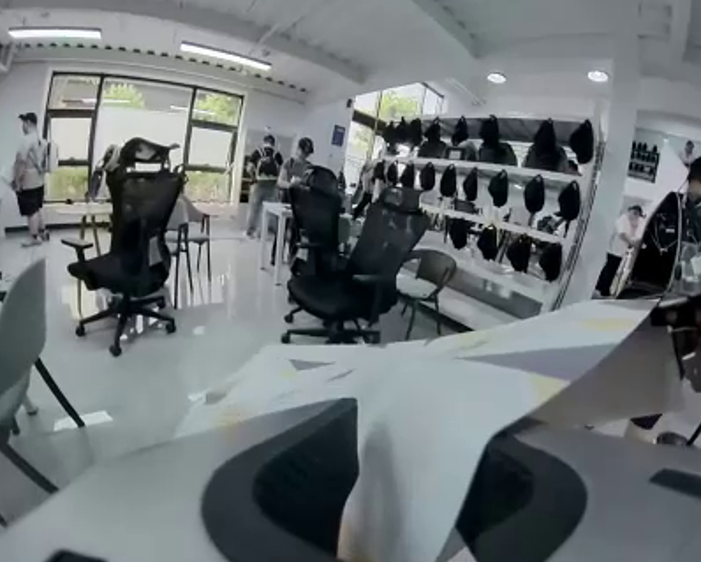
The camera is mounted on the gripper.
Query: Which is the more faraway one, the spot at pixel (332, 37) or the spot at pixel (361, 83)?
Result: The spot at pixel (361, 83)
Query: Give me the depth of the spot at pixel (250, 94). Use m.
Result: 3.91 m
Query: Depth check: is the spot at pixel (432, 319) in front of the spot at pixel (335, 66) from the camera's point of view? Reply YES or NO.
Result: YES
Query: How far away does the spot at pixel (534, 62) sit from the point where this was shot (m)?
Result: 1.66 m
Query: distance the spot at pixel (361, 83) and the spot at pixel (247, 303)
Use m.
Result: 3.49 m
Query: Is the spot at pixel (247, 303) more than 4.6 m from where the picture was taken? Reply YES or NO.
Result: NO
